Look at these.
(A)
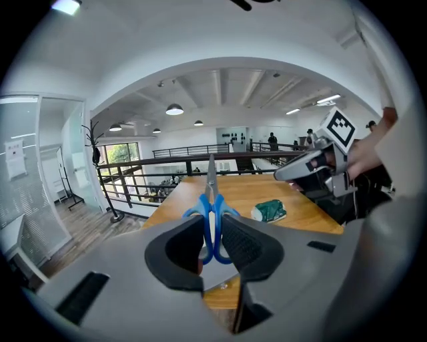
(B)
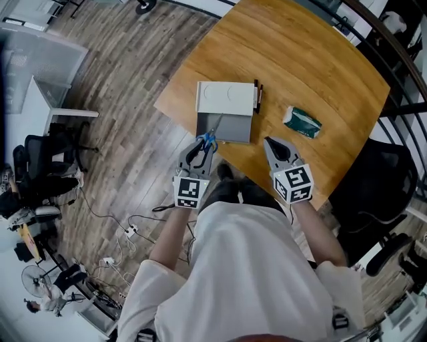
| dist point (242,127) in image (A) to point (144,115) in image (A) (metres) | 6.38 |
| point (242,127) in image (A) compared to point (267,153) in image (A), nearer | point (267,153) in image (A) |
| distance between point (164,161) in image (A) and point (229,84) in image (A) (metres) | 4.78 |
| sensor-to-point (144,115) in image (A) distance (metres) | 4.77 |
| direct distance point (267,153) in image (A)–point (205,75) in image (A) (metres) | 4.08 |
